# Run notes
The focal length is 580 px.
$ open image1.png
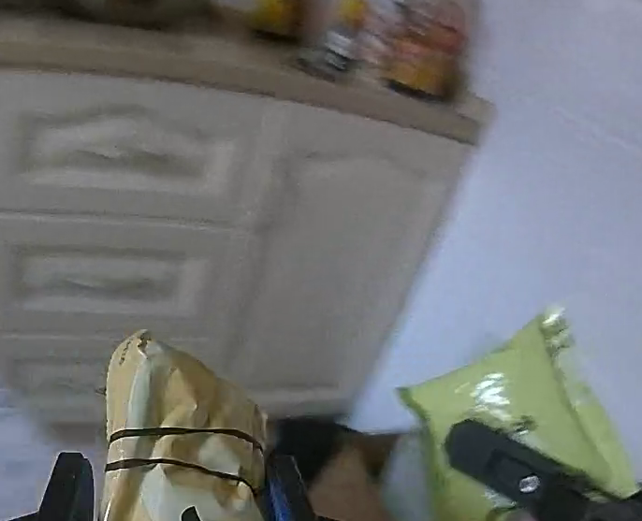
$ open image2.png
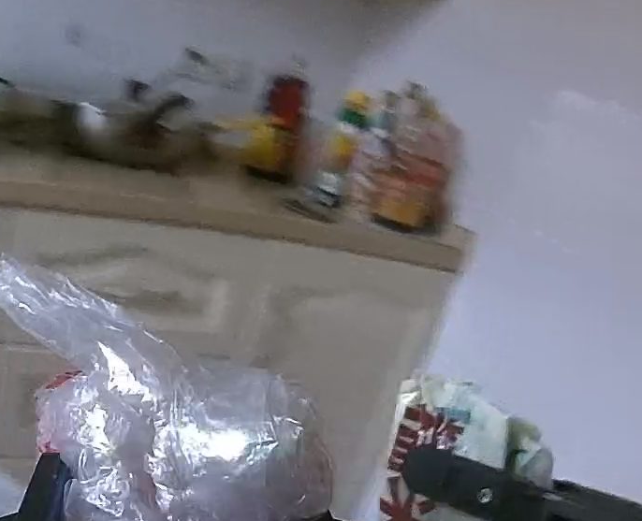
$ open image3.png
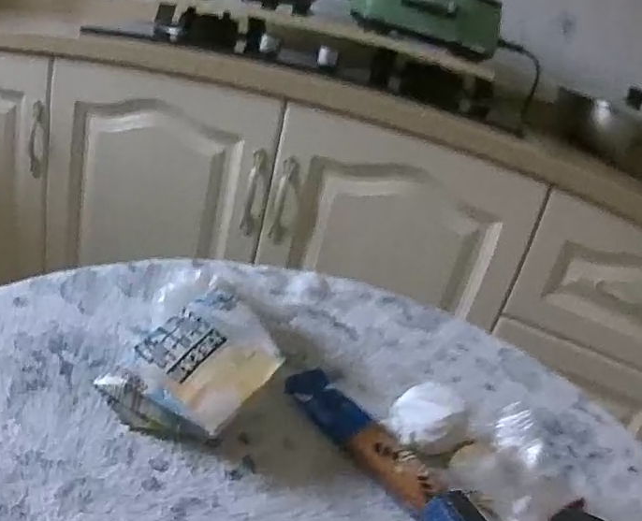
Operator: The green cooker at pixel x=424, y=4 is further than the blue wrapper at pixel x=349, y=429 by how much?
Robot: 57.0 cm
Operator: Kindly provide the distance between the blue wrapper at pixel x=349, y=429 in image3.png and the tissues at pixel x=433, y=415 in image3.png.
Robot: 4.8 cm
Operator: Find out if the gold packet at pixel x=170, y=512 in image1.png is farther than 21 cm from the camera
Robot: nope
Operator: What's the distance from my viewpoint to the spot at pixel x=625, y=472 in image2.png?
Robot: 74.7 cm
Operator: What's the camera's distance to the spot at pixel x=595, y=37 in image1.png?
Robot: 82.5 cm
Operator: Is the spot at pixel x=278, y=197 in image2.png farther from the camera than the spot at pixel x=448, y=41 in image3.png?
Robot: yep
